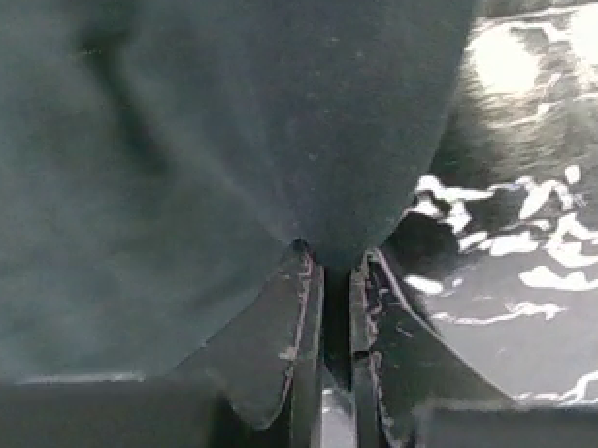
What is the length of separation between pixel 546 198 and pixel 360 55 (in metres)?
0.09

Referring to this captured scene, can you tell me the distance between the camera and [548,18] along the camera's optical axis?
0.23m

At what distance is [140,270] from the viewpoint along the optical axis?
293mm

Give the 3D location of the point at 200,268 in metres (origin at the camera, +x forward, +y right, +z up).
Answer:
(0.288, -0.036, -0.016)

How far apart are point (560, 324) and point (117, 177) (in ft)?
0.58

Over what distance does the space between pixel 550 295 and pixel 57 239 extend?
187 mm

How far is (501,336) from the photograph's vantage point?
29.8cm

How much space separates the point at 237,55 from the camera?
0.23 metres

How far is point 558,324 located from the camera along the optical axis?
0.29 metres

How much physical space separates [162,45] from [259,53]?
0.04 m

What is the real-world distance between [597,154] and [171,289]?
6.41 inches

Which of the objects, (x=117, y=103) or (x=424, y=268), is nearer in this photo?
(x=117, y=103)

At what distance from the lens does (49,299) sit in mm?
303

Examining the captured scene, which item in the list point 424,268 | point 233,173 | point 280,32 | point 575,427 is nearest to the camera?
point 575,427

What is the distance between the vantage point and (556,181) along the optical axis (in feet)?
0.85

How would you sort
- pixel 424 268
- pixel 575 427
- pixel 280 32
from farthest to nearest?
pixel 424 268 → pixel 280 32 → pixel 575 427

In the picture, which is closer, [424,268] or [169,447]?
[169,447]

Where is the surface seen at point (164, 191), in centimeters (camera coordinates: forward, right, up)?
(27.7, -4.8, 1.2)

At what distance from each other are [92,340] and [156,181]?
0.246 feet

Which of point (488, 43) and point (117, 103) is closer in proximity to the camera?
point (488, 43)

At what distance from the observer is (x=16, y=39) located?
0.849 feet

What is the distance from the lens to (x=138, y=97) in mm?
260

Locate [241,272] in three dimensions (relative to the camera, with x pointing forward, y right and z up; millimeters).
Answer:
(284, -21, -18)
